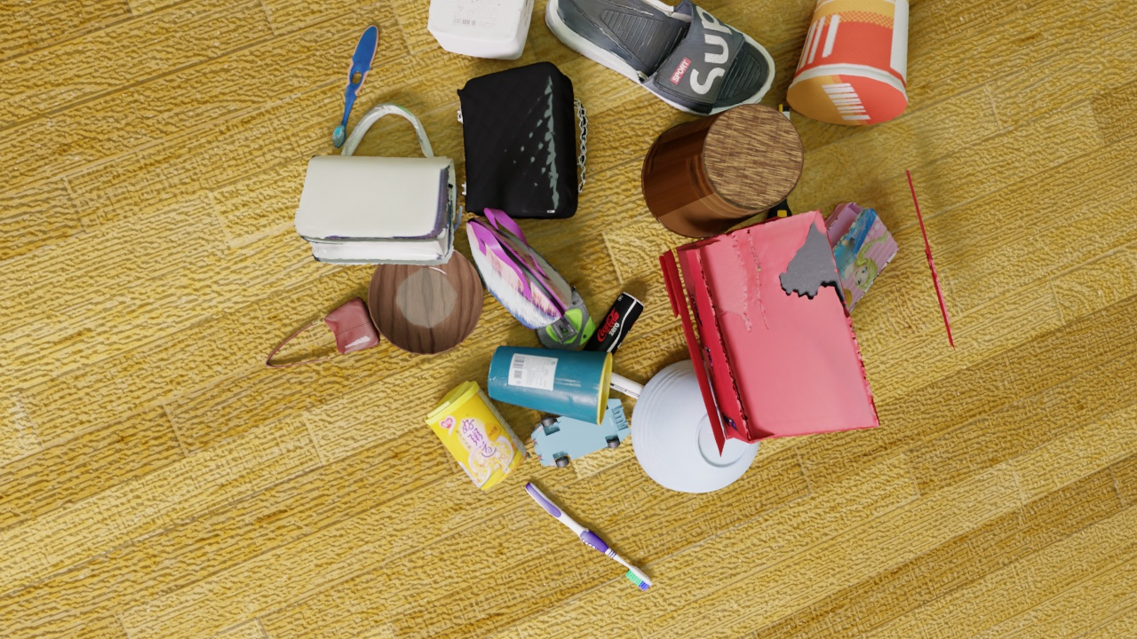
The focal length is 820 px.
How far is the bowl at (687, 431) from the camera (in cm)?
88.7
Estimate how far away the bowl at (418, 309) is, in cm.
86.8
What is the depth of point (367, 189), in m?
0.800
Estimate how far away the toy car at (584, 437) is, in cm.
90.2
